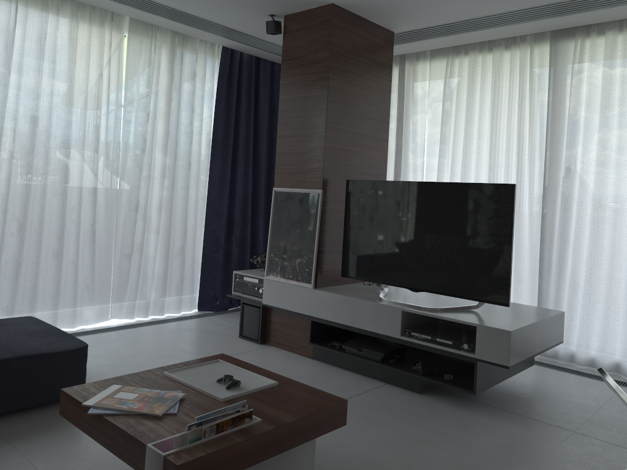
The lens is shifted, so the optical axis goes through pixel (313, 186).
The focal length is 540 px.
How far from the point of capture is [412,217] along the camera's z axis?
11.6 ft

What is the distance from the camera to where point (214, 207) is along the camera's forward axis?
523 centimetres

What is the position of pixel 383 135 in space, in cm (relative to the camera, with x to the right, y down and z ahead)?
(57, -42, 440)

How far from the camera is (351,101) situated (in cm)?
407

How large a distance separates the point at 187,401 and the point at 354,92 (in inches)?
105

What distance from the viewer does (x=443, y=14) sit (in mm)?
3990

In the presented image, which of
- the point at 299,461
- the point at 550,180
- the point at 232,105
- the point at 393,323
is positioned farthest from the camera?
the point at 232,105

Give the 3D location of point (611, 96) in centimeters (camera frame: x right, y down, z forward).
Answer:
(219, -66, 398)

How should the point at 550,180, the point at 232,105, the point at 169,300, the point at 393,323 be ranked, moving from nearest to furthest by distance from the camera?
the point at 393,323 < the point at 550,180 < the point at 169,300 < the point at 232,105

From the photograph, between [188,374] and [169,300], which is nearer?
[188,374]

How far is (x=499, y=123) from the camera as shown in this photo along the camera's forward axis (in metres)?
4.57

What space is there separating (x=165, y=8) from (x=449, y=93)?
2.52m

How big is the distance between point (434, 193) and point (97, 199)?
2.71 m

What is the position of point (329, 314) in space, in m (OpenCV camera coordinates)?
(0.11, 0.87, 3.68)

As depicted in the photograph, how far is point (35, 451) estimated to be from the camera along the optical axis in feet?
7.55

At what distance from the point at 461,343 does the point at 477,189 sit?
90 cm

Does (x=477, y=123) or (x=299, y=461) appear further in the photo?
(x=477, y=123)

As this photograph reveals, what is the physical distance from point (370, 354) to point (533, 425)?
3.30 ft

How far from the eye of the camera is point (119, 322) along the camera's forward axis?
4555mm

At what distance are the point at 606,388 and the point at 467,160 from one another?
6.67 ft

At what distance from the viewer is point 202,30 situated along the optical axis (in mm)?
4722

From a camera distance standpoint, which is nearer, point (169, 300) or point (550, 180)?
point (550, 180)

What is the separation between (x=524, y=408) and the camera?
123 inches
